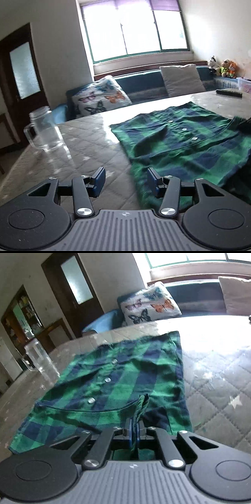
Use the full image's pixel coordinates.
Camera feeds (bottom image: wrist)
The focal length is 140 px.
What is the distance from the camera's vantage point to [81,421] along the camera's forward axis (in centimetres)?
22.5

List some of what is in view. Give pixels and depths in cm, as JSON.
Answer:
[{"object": "shirt", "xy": [125, 378], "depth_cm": 29.6}]

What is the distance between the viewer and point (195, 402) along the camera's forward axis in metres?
0.189

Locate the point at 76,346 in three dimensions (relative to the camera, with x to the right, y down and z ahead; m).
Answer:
(-0.228, -0.149, 0.631)

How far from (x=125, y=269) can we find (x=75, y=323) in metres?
1.495

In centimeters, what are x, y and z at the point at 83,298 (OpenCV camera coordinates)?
(-83.0, -155.3, 240.0)

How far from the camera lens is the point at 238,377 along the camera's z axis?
186 millimetres

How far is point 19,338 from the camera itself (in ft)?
11.804

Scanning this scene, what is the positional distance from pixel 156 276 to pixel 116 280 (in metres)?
0.744

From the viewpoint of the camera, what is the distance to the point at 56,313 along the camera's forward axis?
8.009 feet

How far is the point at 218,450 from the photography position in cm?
5.5

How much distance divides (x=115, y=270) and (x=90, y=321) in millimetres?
1173

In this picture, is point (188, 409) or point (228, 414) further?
point (188, 409)

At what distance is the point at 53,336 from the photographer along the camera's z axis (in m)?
2.884

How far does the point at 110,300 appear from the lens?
194.2 centimetres

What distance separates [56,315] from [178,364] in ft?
9.655

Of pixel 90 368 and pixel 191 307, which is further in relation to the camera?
pixel 191 307

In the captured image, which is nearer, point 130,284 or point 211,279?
point 211,279
